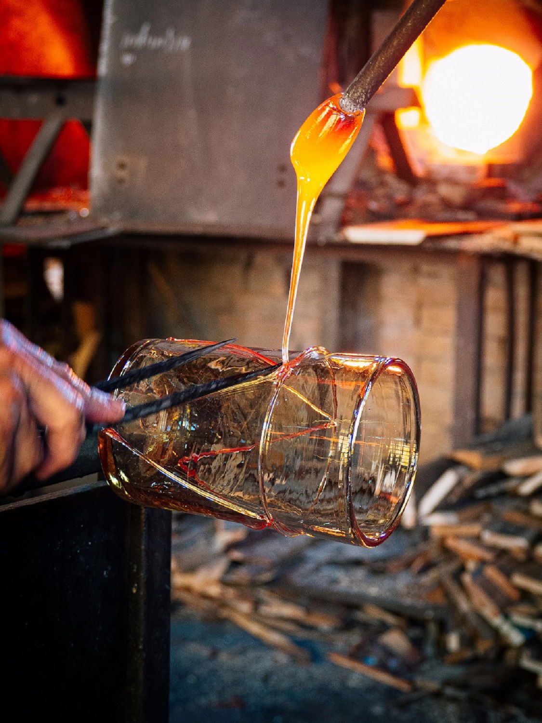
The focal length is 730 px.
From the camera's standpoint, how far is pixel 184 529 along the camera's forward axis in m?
5.98

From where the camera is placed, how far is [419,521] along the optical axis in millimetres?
5078

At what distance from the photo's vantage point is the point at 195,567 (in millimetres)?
5332

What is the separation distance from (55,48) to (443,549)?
19.4 feet

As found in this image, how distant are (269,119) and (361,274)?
2155 millimetres

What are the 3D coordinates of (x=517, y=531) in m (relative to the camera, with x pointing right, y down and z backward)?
(1.55, 1.07, -4.58)

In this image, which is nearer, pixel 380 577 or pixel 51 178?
pixel 380 577

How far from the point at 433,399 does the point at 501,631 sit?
260cm

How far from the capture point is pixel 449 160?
6.39 metres

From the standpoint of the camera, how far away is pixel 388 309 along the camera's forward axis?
6695mm

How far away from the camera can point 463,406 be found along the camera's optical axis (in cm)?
579

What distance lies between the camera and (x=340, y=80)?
229 inches

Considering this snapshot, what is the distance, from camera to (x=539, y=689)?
407 cm

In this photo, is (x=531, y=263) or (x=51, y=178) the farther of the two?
(x=51, y=178)

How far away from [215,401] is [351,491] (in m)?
0.27

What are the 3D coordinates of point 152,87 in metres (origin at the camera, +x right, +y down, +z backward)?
(-0.82, -1.88, -5.01)

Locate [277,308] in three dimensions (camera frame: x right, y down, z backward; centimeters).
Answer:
(7, -53, -723)

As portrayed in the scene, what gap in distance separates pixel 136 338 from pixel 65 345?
1.22m

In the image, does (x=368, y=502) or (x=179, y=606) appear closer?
(x=368, y=502)

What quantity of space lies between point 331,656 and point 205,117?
3630 millimetres

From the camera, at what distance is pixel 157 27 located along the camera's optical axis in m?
4.98

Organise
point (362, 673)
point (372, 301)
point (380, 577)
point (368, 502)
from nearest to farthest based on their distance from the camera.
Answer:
point (368, 502), point (362, 673), point (380, 577), point (372, 301)

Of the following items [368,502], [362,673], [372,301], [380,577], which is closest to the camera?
[368,502]
